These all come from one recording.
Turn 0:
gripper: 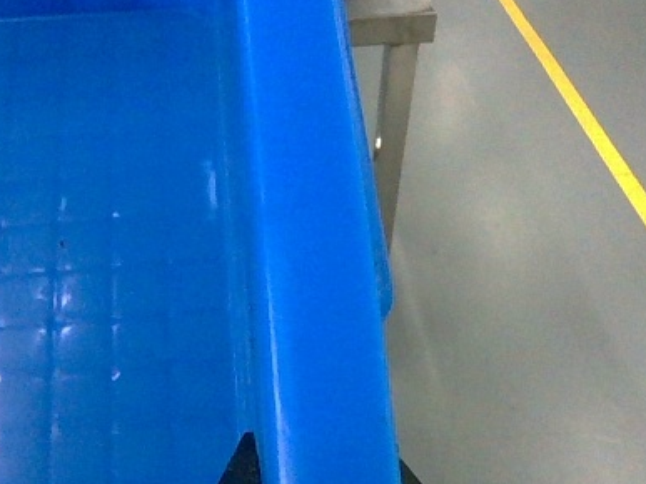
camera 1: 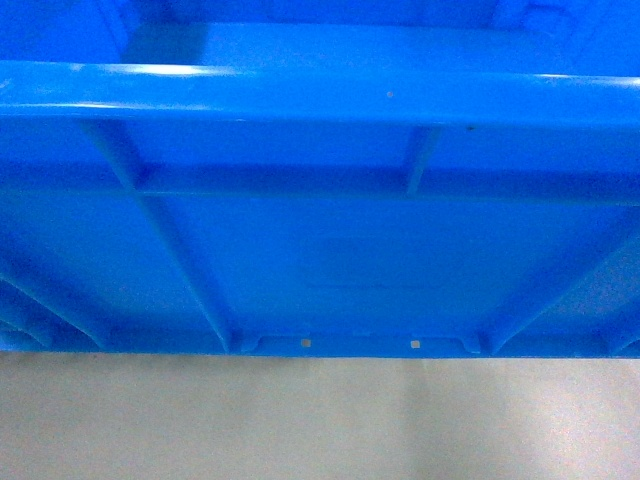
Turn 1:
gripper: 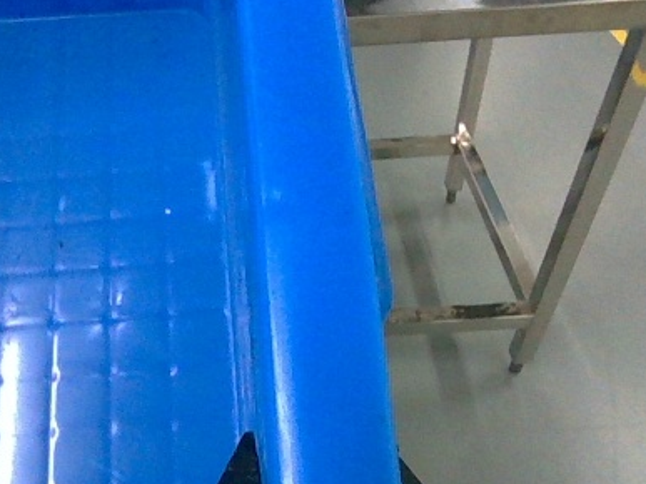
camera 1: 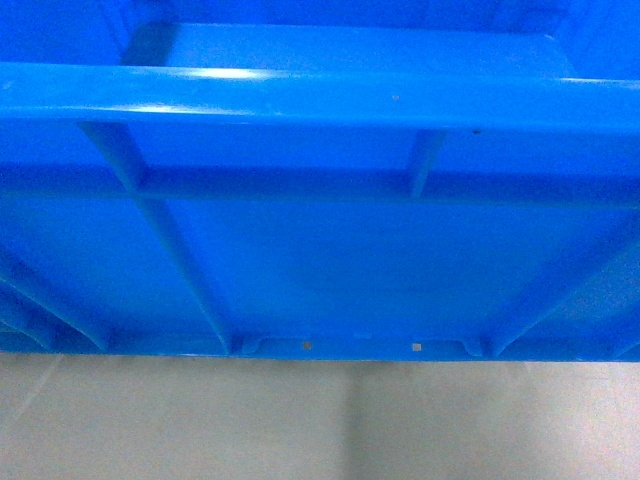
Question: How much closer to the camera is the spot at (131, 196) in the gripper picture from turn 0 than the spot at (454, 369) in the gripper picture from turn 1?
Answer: 1246 millimeters

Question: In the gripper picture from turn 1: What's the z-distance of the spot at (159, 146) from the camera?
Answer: 272 millimeters

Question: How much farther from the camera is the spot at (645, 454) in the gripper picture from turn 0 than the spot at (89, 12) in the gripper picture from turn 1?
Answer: 985 millimeters

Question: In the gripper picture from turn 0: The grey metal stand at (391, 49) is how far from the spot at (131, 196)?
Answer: 714 millimeters

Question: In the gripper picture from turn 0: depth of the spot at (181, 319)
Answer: 236 millimeters

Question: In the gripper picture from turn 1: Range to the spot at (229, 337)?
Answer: 240 millimeters

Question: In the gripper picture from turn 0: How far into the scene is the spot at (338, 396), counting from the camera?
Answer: 79 millimeters

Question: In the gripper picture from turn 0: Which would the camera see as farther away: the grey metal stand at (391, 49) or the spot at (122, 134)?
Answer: the grey metal stand at (391, 49)

